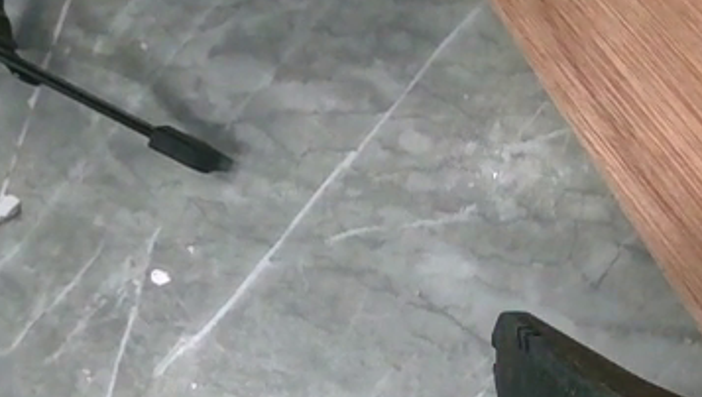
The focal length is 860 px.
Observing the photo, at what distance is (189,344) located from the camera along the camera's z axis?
27.5cm

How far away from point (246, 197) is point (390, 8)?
0.073 m

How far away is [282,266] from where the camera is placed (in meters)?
0.264

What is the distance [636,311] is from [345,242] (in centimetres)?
8.3

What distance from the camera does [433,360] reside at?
0.788 feet

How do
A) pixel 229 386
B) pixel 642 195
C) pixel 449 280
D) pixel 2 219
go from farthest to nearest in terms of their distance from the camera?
pixel 2 219 → pixel 229 386 → pixel 449 280 → pixel 642 195

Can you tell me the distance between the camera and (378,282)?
0.820ft

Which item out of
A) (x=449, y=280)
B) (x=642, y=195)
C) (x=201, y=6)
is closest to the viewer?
(x=642, y=195)

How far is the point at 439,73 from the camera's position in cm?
25.0

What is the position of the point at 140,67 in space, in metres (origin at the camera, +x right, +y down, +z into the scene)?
(-0.075, -0.046, 0.297)

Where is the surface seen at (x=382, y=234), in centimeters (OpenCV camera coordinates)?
(0.8, 1.1, 25.1)

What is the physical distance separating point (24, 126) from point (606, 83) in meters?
0.214

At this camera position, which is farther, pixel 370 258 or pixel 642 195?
pixel 370 258

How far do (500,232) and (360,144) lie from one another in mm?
50

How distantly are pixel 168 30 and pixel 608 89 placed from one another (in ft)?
0.497

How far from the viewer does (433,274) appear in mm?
244

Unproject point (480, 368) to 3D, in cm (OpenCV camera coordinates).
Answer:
(3.5, 4.6, 23.5)

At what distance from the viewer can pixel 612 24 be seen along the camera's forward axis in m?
0.218

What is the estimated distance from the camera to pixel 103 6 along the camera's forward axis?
0.308 meters

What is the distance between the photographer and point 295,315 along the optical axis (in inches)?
10.24

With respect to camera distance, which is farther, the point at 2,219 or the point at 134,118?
the point at 2,219

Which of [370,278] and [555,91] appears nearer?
[555,91]

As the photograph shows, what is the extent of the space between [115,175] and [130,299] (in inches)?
1.75
